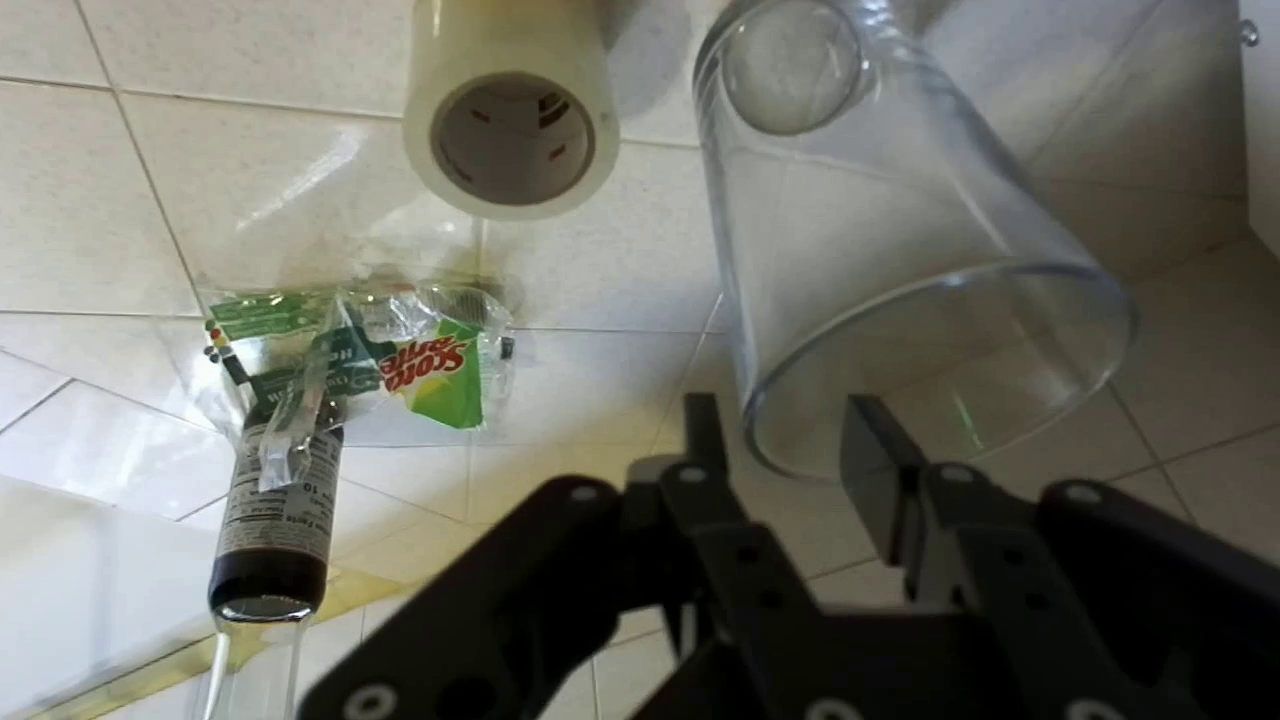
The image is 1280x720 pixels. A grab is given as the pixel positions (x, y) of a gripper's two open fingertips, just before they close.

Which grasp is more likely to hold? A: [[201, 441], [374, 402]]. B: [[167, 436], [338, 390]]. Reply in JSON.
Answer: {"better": "A", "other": "slips"}

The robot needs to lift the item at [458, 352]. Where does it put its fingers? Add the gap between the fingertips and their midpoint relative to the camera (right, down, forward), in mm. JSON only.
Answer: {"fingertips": [[258, 370], [331, 440]], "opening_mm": 53, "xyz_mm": [-136, 18, 287]}

